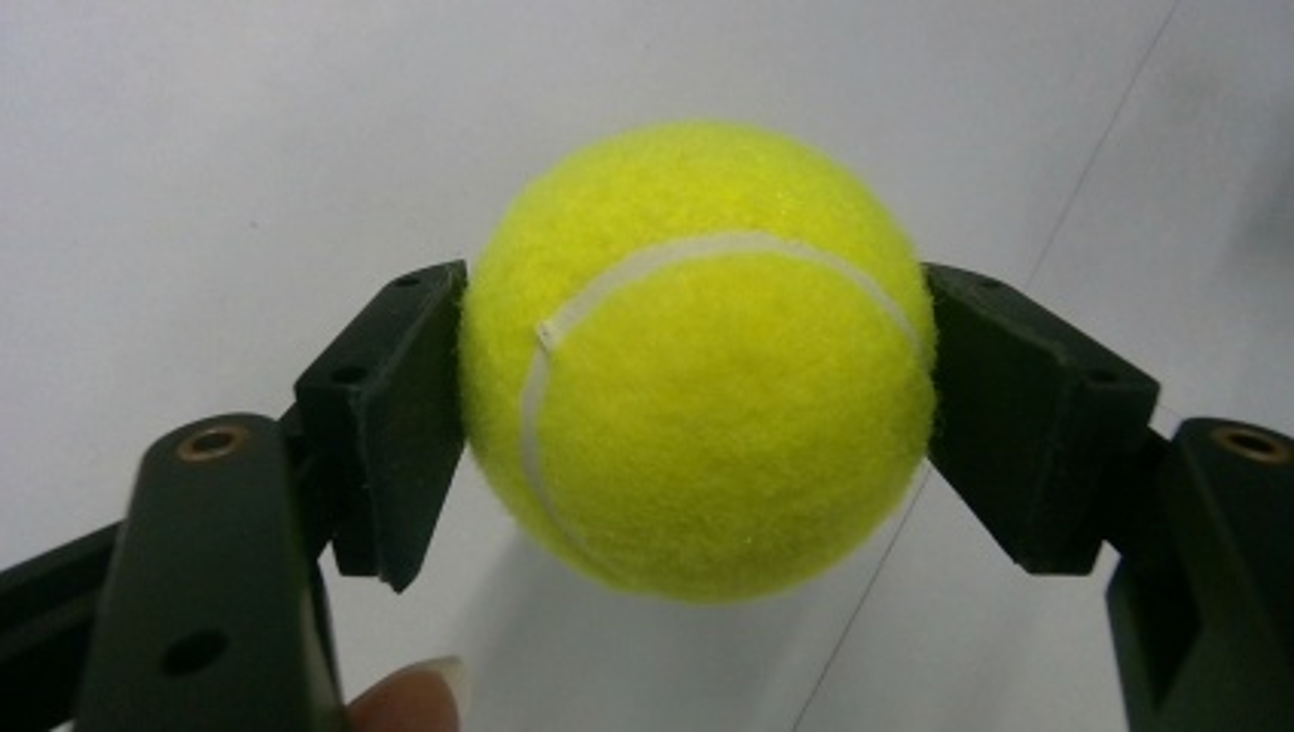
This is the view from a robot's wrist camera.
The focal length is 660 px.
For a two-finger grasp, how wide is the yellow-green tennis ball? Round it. 7 cm.
